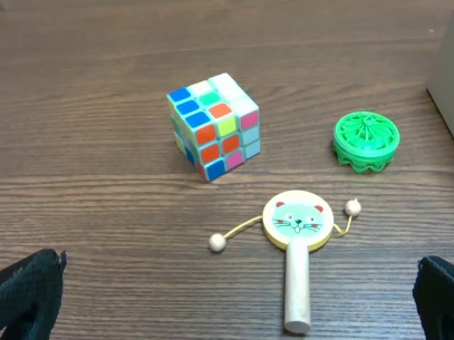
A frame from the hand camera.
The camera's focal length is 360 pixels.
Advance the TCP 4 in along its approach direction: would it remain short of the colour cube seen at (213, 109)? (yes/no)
Yes
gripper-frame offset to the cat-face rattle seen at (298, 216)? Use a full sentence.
The hand-frame displacement from the fingertips to the cat-face rattle seen at (298, 216) is 4 cm to the right, 9 cm down and 14 cm forward.
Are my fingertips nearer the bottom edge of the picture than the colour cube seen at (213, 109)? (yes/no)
Yes.
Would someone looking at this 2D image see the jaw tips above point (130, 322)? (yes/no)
Yes.
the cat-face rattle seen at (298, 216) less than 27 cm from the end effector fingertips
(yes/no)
Yes
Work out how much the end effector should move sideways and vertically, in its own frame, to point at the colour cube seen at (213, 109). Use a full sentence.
In the tool frame, pointing the fingers straight at the colour cube seen at (213, 109) calls for a shift of 2 cm to the left and 3 cm down.
